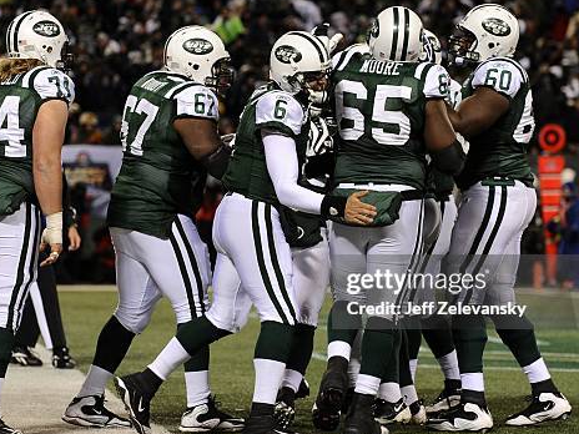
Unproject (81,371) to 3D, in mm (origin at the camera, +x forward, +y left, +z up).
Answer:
(19617, 1333, -989)

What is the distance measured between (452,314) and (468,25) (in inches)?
57.9

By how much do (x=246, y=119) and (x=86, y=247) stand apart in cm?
2455

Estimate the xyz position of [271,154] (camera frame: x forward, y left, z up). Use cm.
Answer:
(1337, 8, 28)

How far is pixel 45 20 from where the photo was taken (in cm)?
1404

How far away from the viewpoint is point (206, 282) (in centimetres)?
1447

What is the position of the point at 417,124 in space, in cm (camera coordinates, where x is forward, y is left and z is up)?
(1397, -58, 42)

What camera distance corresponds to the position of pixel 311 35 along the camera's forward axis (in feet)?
45.5

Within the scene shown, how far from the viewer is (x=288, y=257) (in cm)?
1373

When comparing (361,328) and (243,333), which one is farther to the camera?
(243,333)

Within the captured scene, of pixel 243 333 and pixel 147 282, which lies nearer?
pixel 147 282

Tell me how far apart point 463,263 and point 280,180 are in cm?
242

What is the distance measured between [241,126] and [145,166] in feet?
1.90

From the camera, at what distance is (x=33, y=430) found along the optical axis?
14.2 m

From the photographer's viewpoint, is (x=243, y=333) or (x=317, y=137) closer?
(x=317, y=137)

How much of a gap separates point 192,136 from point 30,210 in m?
0.83

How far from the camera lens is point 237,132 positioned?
14115mm

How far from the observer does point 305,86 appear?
13.7 metres

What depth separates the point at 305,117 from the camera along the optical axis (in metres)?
13.6

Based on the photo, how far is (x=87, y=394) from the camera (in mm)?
14846

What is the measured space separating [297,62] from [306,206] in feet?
2.62
